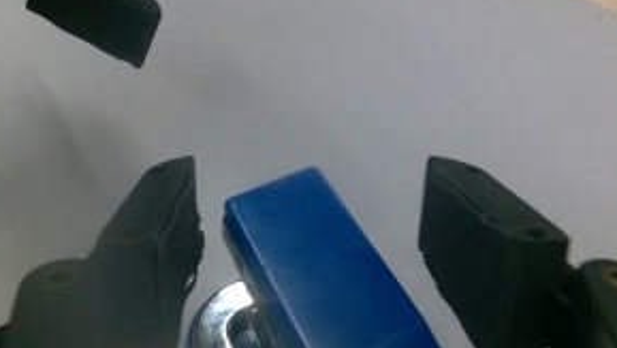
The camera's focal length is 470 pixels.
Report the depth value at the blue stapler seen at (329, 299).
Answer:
approximately 8.5 centimeters
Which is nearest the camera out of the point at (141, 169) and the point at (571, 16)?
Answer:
the point at (141, 169)
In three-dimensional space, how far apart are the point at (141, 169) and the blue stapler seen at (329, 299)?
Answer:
approximately 11.8 centimeters
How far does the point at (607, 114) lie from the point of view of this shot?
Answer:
approximately 20.7 centimeters
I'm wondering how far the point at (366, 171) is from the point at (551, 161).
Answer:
approximately 7.3 centimeters
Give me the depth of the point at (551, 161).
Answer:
approximately 18.8 centimeters
